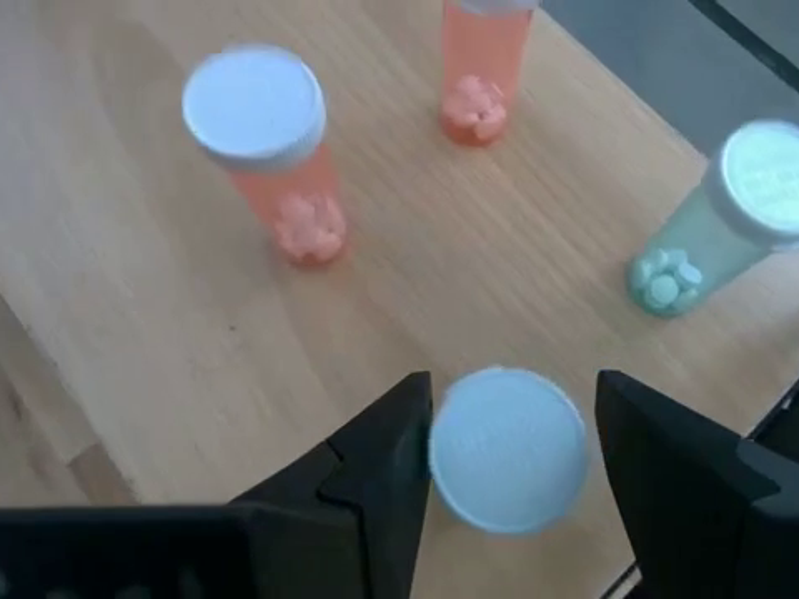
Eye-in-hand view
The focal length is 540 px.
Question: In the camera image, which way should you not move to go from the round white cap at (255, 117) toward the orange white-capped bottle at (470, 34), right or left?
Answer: left

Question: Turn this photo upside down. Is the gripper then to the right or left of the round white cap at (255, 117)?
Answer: left

